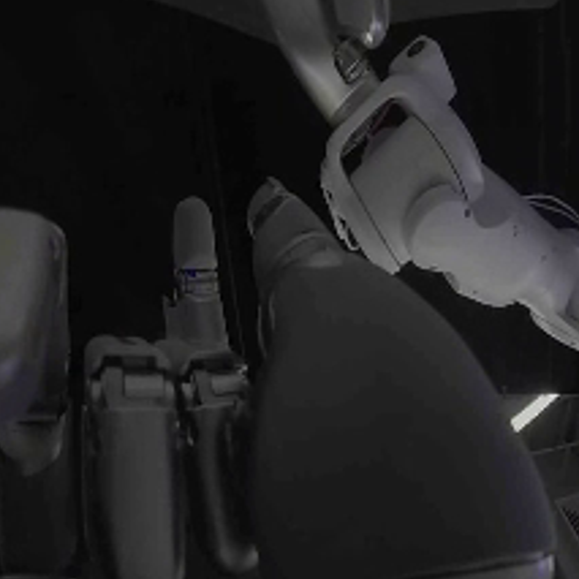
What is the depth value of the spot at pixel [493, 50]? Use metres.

~1.05 m.

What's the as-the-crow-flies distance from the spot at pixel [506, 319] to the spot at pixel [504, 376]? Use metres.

~0.20 m.

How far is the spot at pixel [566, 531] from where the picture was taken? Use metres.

~1.99 m.

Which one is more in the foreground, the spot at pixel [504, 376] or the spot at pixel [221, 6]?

The spot at pixel [221, 6].

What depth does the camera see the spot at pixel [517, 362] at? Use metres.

~1.27 m.

